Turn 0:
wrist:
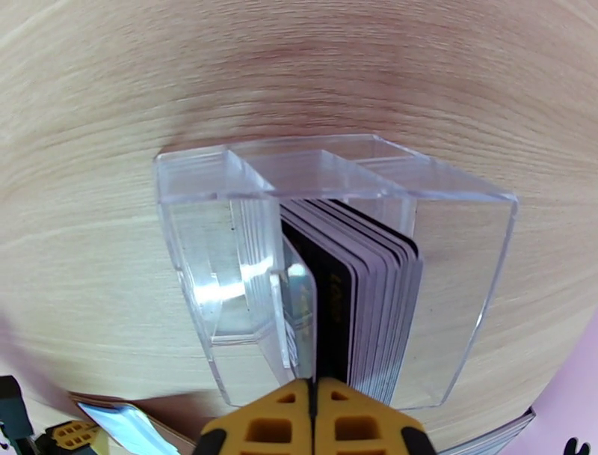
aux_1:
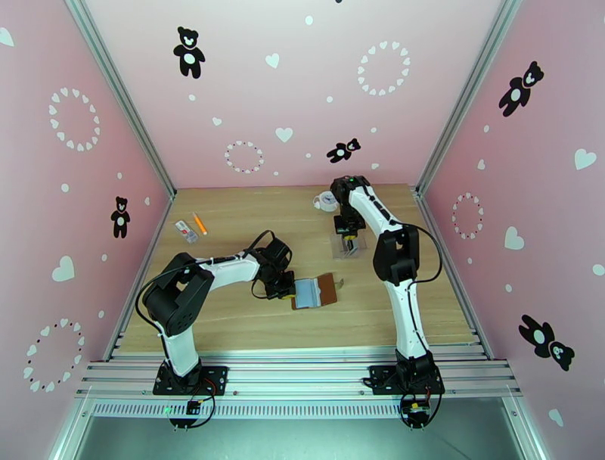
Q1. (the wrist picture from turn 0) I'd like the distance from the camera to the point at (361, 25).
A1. roughly 10.1 cm

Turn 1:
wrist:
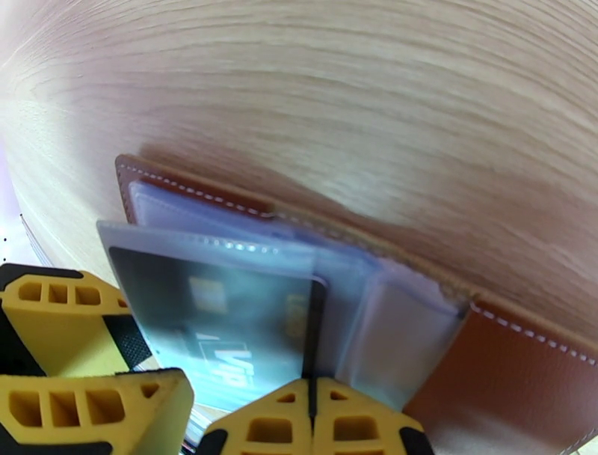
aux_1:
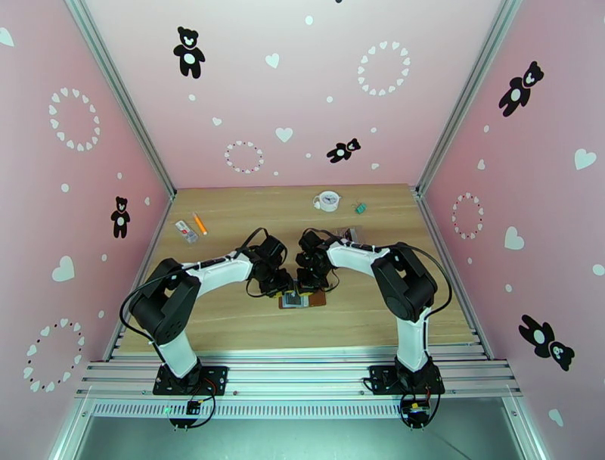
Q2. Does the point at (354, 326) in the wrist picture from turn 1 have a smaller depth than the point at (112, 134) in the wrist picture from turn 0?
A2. yep

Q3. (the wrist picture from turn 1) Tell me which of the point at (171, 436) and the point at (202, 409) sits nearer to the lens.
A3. the point at (171, 436)

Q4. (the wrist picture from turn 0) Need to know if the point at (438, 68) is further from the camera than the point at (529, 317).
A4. nope

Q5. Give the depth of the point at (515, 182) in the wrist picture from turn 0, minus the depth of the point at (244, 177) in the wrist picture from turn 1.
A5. 7.5 cm

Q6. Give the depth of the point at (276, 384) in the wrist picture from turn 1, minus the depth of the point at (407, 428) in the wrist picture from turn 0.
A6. 3.0 cm

